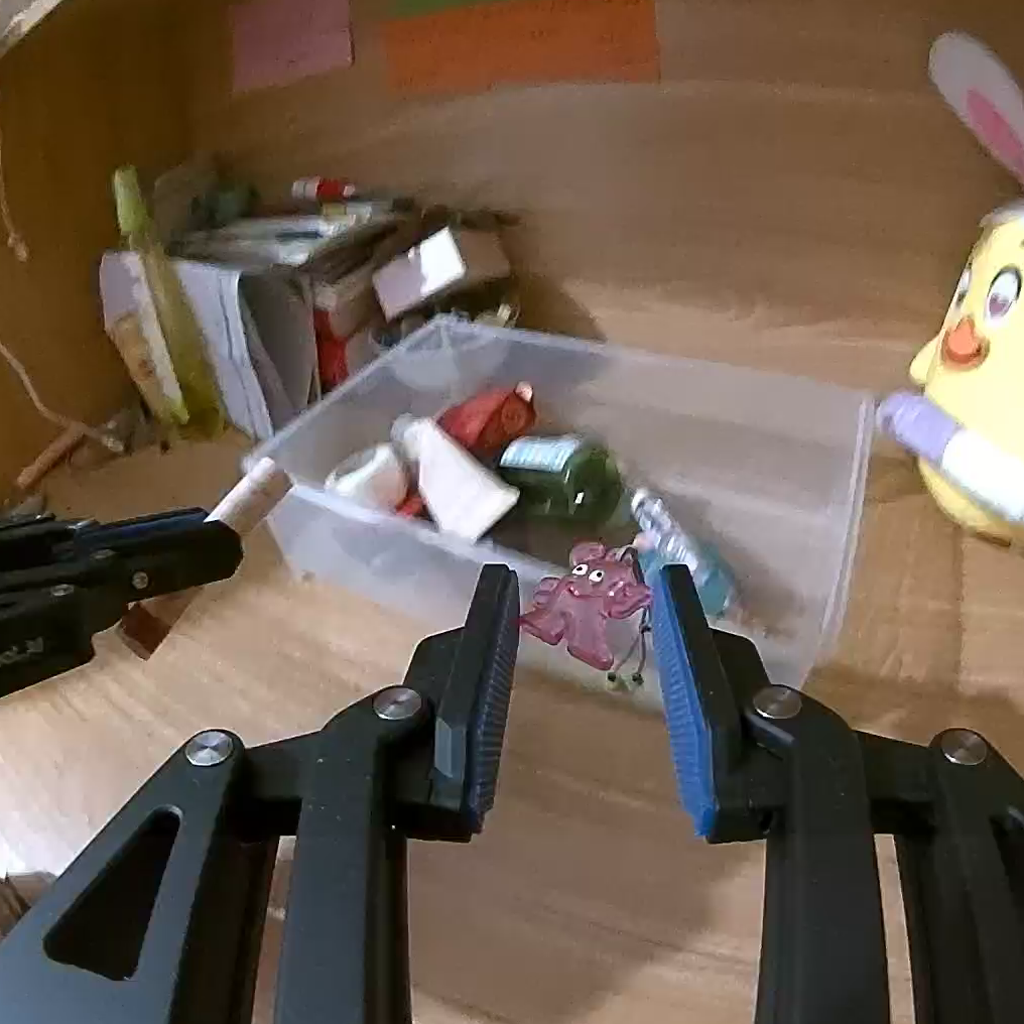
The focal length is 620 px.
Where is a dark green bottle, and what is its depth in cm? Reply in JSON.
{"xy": [569, 479], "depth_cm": 28.1}
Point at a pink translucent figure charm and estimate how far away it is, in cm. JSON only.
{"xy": [603, 589], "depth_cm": 12.7}
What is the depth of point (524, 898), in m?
0.169
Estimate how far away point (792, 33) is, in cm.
29.8
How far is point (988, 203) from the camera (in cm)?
30.4
